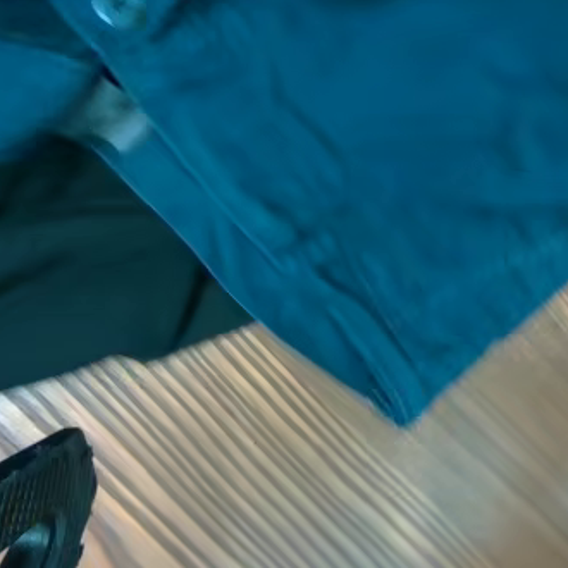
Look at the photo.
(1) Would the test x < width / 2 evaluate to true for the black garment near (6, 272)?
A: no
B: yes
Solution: B
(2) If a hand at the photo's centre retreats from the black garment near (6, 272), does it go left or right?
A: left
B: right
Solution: B
